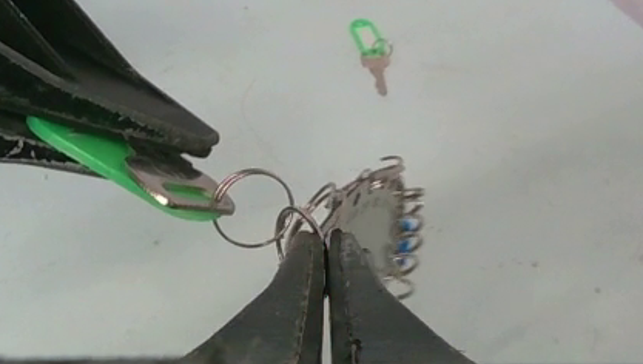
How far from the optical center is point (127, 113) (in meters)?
0.153

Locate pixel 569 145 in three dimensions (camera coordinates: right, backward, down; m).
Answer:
(0.207, -0.549, -0.030)

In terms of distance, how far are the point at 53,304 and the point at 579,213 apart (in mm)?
388

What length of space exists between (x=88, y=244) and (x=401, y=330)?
41.9 centimetres

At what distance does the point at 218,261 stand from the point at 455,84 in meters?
0.263

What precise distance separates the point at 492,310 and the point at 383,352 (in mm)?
400

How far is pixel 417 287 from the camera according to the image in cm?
46.6

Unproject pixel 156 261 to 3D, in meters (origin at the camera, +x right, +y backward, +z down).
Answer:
(-0.115, -0.465, 0.055)

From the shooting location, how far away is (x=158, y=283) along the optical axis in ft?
1.496

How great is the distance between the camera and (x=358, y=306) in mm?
98

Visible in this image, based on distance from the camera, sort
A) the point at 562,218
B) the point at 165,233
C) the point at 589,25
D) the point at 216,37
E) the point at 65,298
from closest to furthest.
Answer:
the point at 65,298 < the point at 165,233 < the point at 562,218 < the point at 216,37 < the point at 589,25

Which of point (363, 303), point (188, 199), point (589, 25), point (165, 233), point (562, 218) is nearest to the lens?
point (363, 303)

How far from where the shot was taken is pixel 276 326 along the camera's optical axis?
9.0 centimetres

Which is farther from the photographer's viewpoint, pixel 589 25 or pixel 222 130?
pixel 589 25

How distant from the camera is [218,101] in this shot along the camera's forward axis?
552 mm

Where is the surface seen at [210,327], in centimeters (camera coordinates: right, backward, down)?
(-7.3, -44.0, 9.6)

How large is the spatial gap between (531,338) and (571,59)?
0.941 ft

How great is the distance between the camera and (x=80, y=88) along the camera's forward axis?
5.92 inches

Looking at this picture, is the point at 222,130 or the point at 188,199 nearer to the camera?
the point at 188,199

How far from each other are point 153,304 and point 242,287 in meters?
0.060

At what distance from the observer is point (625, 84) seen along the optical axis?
0.596 m

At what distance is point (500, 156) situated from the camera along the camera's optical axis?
1.767 feet

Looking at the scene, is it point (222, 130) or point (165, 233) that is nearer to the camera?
point (165, 233)
